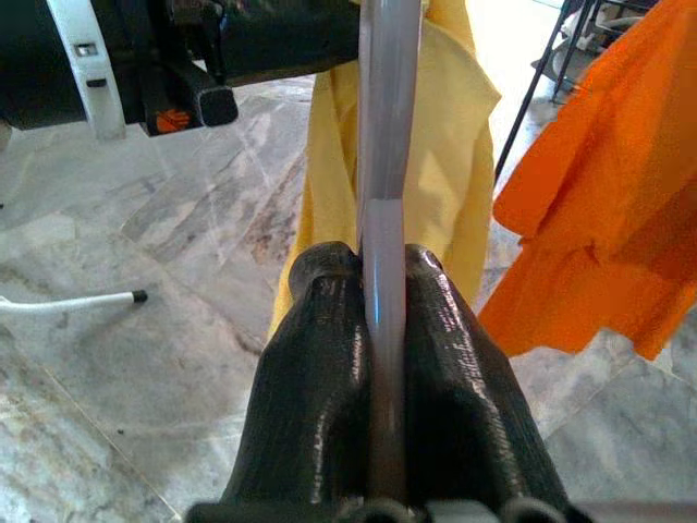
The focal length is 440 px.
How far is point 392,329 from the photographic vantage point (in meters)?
0.067

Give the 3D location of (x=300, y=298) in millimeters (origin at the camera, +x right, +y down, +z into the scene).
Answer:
(-8, 7, 74)

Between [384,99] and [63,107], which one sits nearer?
[384,99]

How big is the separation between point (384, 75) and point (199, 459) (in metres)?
0.846

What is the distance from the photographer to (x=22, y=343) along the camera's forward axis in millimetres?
896

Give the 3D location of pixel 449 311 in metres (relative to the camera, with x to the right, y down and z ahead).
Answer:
(0.016, 0.008, 0.068)

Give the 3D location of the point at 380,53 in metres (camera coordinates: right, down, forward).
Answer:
(0.005, -0.031, 0.066)

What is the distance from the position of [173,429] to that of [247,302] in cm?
29.4

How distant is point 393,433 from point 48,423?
3.176 feet

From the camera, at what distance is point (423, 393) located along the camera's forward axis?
60 millimetres

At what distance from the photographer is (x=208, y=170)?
1.249 meters

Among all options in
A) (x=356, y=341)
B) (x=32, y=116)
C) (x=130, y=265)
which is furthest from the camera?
(x=130, y=265)

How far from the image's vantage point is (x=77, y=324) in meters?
0.928

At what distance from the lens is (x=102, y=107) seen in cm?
13.7

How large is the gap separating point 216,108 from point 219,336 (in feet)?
2.754

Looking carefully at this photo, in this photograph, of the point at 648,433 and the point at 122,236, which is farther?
the point at 122,236

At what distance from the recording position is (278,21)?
0.468 feet

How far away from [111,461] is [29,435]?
0.542 ft

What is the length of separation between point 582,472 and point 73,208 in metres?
1.300

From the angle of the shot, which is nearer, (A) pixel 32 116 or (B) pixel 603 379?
(A) pixel 32 116

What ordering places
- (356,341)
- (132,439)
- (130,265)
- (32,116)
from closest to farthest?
(356,341) → (32,116) → (132,439) → (130,265)

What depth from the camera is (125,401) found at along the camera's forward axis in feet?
2.722

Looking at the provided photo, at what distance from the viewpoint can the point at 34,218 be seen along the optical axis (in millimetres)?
1112
